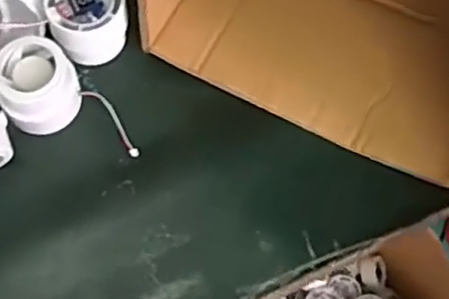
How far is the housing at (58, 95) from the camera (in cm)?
42.6
